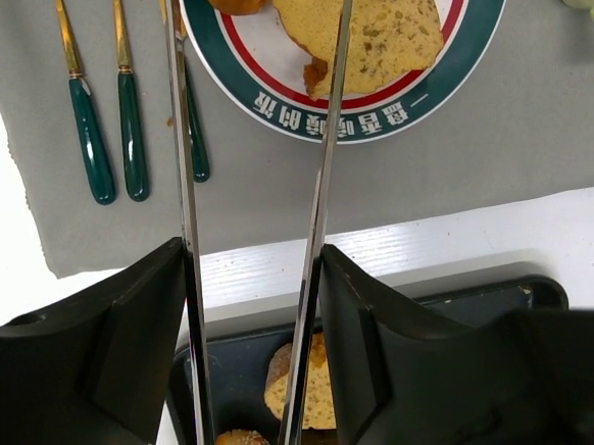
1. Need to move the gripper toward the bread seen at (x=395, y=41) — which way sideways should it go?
right
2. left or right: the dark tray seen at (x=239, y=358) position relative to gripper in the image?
left
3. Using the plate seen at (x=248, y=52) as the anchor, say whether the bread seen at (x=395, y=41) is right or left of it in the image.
right
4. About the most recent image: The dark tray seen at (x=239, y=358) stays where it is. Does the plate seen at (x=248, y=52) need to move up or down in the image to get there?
down
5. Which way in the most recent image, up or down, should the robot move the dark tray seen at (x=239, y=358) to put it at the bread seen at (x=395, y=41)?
up
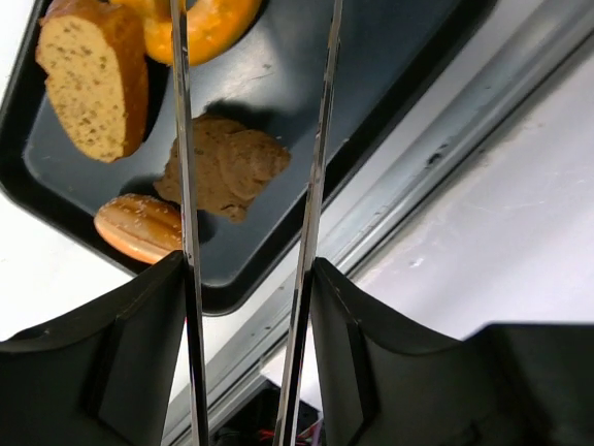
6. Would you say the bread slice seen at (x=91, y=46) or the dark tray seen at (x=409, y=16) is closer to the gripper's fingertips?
bread slice
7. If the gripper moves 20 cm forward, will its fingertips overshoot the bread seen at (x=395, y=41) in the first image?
yes
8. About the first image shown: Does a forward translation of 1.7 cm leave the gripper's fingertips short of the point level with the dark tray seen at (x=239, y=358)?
yes
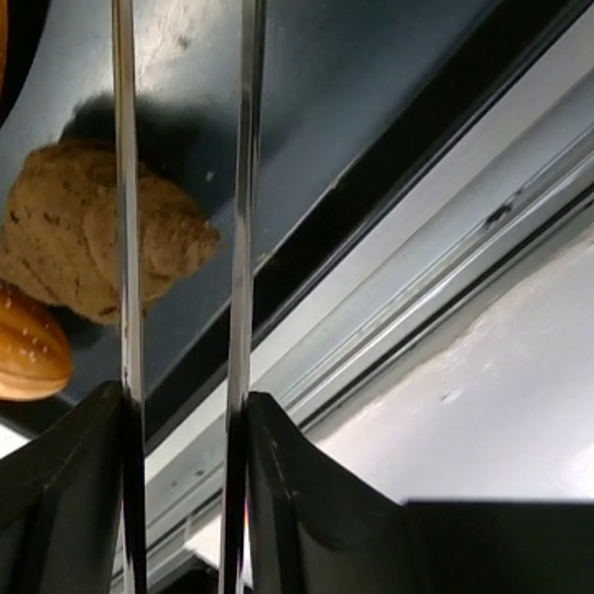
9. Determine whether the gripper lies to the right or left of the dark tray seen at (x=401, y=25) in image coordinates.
left
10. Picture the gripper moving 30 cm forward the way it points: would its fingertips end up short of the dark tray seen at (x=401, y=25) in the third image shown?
no
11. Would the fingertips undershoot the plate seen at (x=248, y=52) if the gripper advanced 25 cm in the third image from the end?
no
